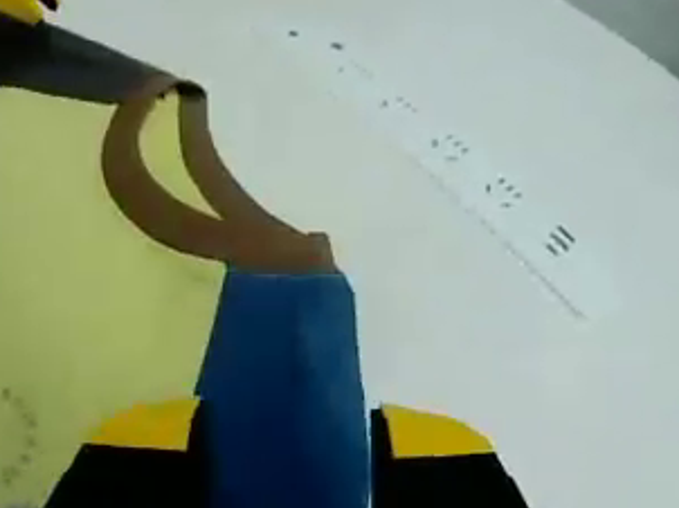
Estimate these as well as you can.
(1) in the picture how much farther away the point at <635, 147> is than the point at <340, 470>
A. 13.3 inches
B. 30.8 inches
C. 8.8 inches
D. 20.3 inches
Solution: C
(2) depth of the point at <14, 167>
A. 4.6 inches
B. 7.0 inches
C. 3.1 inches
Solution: B
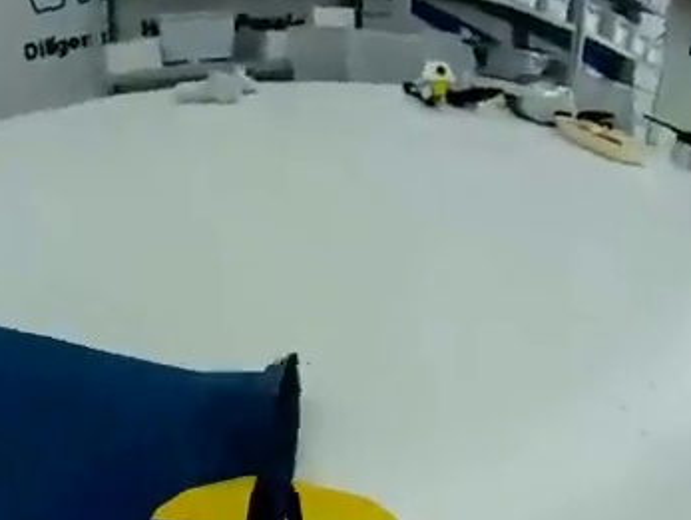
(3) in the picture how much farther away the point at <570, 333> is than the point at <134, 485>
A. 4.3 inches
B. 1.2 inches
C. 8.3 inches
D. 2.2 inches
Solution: A
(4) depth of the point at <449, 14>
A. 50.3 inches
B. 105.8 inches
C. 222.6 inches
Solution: B
